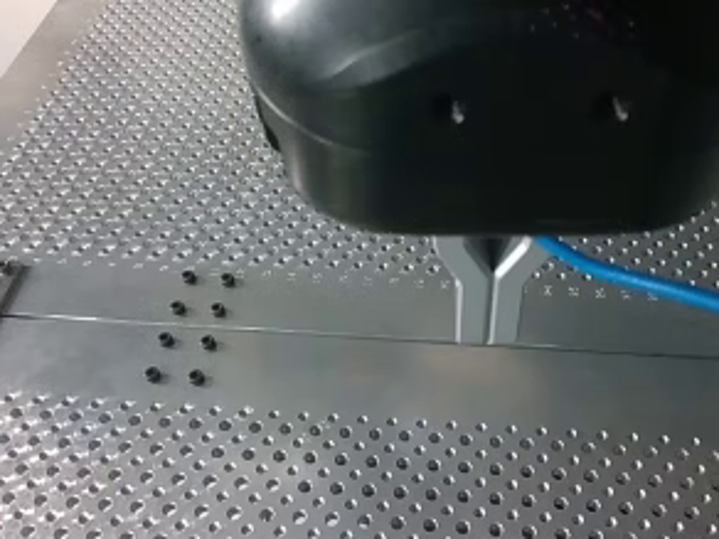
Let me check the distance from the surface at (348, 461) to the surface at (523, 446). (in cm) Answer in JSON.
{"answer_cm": 11.5}
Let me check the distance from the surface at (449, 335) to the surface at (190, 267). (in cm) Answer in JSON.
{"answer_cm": 21.2}
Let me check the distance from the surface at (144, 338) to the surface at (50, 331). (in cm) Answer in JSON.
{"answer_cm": 6.9}
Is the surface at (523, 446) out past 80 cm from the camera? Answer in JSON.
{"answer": false}
